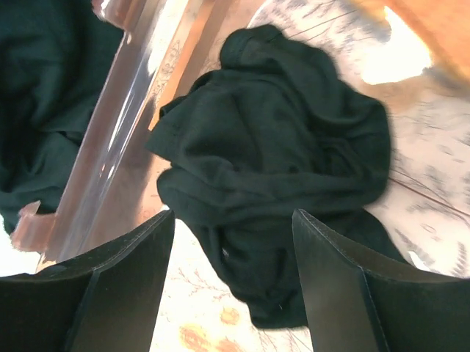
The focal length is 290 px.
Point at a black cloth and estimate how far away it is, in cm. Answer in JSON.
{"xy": [269, 137], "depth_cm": 17.2}
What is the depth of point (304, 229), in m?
0.12
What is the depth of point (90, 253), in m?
0.09
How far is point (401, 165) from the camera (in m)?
0.22
